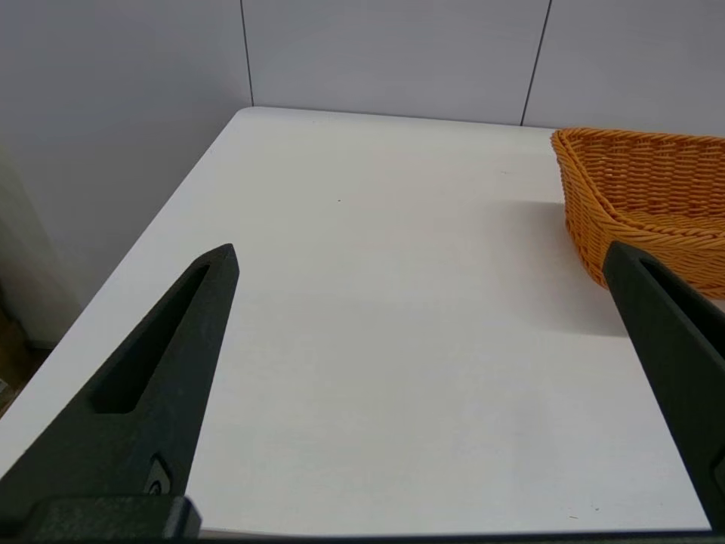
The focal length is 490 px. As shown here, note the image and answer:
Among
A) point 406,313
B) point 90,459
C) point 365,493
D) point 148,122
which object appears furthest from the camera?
point 148,122

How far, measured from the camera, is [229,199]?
521mm

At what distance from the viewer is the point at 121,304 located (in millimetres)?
392

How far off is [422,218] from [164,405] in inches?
17.52

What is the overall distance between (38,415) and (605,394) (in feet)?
1.24

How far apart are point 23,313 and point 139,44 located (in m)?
0.70

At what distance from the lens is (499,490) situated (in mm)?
284

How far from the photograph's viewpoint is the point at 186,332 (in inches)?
3.63

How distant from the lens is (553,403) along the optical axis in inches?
13.10

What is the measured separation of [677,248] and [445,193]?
0.25m

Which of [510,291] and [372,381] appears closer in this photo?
[372,381]

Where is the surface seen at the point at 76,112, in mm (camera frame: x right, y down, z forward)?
(-432, -242, 764)

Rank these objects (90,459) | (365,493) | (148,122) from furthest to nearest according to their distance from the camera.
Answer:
(148,122), (365,493), (90,459)

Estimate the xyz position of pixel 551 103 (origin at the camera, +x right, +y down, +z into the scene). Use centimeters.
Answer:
(27.7, -24.7, 69.7)

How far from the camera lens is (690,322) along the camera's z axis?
93 millimetres

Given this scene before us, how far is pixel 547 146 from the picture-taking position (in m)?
0.67

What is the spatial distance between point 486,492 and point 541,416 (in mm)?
72

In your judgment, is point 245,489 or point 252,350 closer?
point 245,489

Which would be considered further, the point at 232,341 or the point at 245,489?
the point at 232,341

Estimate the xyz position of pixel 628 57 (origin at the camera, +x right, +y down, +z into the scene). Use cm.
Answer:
(36.6, -29.6, 64.7)

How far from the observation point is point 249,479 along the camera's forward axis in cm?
28.7

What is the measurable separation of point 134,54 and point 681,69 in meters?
0.76

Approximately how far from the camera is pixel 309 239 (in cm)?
47.1
